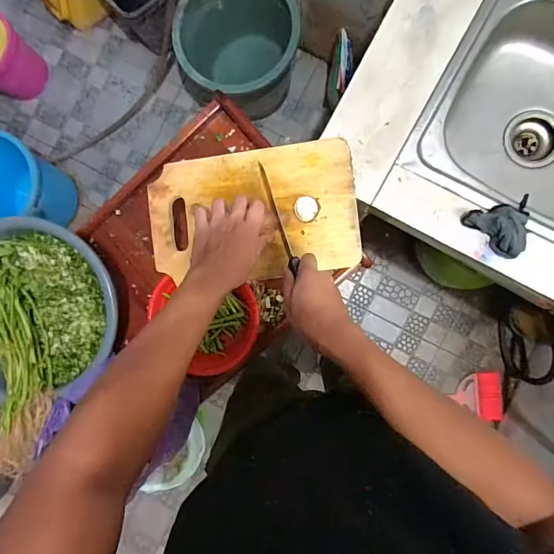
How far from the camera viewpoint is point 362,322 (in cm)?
131.5

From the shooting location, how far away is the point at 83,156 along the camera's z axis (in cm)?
139.7

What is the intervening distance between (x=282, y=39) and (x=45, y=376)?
44.73 inches

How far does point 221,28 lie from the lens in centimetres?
120.8

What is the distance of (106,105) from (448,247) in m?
1.294

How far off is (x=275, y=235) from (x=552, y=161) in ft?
1.994

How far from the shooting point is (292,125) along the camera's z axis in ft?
4.578

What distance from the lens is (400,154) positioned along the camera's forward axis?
665 mm

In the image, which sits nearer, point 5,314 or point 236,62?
point 5,314

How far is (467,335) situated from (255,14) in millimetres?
1189

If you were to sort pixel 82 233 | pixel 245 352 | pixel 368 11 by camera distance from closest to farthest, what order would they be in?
1. pixel 245 352
2. pixel 82 233
3. pixel 368 11

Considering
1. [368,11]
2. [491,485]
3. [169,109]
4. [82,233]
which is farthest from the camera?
[169,109]

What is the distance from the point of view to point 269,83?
3.646 ft

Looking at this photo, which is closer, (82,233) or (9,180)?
(82,233)

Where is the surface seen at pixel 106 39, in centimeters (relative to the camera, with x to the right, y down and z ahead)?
(-60.3, -83.9, 139.4)

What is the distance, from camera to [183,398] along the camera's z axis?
28.59 inches

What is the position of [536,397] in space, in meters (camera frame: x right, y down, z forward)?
(0.737, 0.343, 1.123)

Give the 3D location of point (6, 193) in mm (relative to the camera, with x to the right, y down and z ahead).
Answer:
(-878, -270, 1282)

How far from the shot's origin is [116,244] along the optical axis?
2.596ft

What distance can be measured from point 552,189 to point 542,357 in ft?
2.040

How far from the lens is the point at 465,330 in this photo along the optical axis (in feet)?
4.222

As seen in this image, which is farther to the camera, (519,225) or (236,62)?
(236,62)

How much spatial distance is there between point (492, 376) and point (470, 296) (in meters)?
0.267
